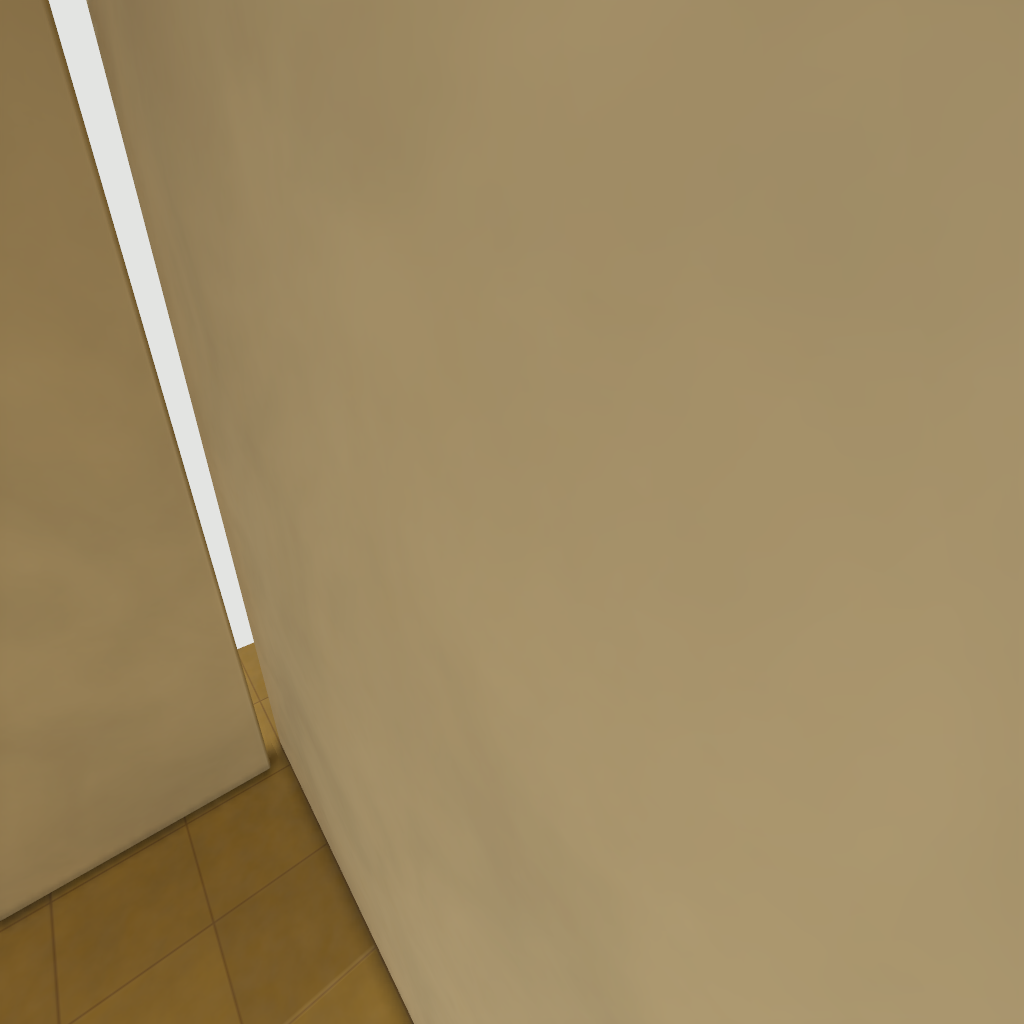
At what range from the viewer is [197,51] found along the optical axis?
1.386 feet

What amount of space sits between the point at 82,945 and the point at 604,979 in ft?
5.174

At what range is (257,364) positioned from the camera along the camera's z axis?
0.557 metres

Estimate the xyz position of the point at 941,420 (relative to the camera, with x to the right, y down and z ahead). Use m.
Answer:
(0.105, -0.022, 0.118)

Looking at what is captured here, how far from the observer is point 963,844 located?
141 millimetres

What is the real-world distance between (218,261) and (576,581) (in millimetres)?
588

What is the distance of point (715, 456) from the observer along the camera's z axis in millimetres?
165

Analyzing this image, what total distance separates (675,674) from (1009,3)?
20.5 cm

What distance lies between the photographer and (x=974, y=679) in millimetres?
128

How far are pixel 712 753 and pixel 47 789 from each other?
1577mm

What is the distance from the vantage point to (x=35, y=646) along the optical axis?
0.968m

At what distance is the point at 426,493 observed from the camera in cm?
33.2

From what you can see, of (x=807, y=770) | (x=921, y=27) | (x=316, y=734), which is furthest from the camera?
(x=316, y=734)

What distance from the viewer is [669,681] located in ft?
0.691

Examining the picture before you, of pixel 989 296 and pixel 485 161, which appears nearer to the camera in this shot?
pixel 989 296

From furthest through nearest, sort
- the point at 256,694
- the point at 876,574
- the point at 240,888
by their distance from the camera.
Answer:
the point at 256,694
the point at 240,888
the point at 876,574

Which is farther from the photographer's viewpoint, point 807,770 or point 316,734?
point 316,734

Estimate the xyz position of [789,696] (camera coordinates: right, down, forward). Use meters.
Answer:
(0.098, 0.065, 0.170)

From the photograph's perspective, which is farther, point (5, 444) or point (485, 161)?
point (5, 444)

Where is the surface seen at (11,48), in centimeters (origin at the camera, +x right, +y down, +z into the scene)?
(-65.6, -60.7, 63.2)

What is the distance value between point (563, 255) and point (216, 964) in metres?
1.720

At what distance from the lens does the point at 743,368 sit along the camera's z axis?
5.91 inches
